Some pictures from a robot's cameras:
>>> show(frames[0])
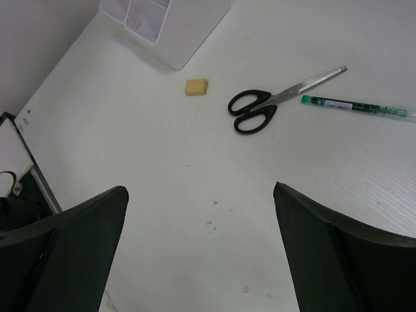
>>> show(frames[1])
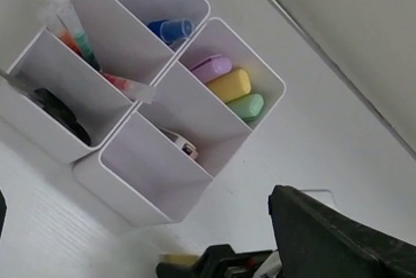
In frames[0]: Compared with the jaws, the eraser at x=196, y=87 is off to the left.
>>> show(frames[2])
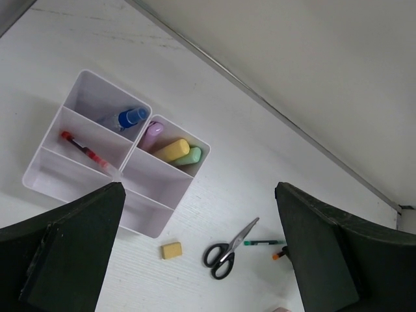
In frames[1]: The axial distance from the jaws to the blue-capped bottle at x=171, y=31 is 23.9 centimeters.
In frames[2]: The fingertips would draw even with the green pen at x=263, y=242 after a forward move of 12.1 centimeters.
